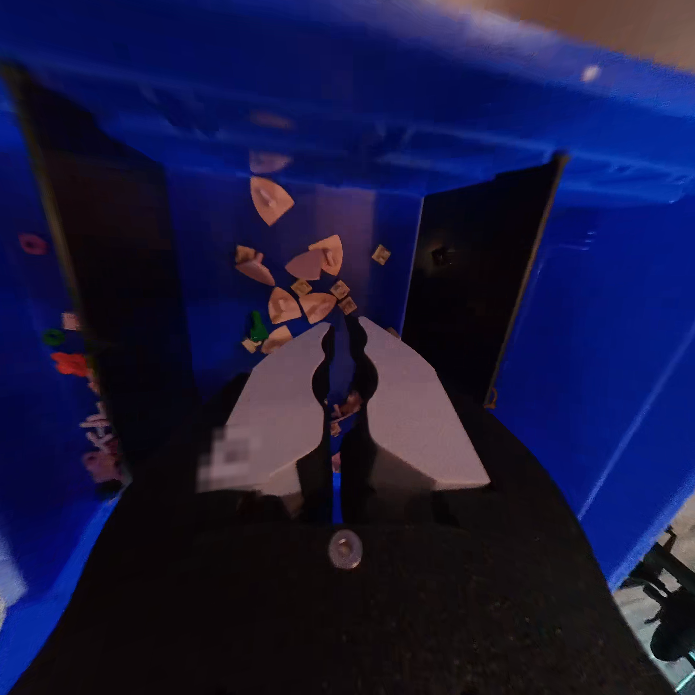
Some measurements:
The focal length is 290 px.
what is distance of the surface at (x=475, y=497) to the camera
About 6.1 cm
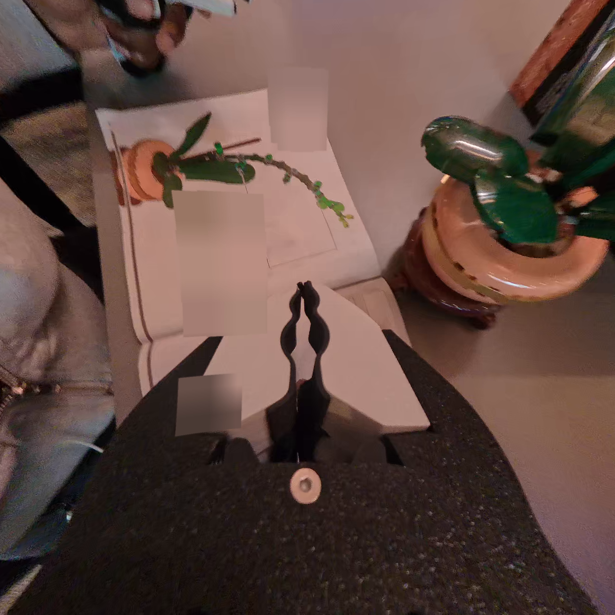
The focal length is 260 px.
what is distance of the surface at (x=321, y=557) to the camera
About 4.1 cm
